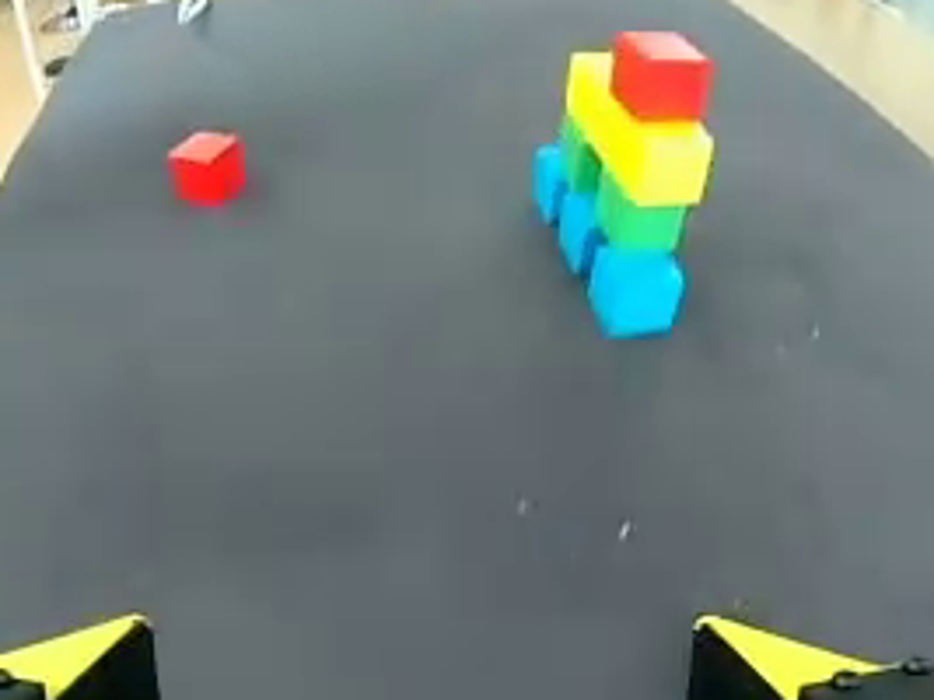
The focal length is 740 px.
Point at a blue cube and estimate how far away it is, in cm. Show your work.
Position in the image: (631, 281)
Edges: (589, 292), (683, 292)
Span in pixels = 683 - 589 = 94 px
Actual span ≈ 4.2 cm
Distance from the camera = focal length * actual span / span in pixels = 740 * 4.2 / 94 = 33.1 cm
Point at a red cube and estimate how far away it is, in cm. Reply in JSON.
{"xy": [662, 82], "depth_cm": 26.7}
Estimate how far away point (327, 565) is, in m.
0.24
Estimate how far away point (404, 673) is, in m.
0.21
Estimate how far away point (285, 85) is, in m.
0.51
